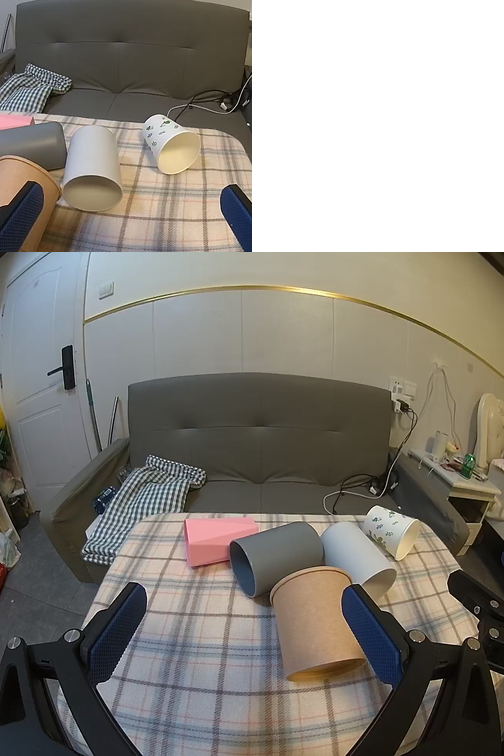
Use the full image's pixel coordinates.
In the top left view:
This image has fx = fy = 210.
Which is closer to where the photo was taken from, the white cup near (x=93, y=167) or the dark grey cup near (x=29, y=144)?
The white cup
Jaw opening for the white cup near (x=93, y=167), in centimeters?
About 6.5 cm
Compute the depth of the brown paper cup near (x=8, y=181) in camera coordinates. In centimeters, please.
About 17.9 cm
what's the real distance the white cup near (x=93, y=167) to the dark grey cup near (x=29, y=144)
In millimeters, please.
About 106 mm
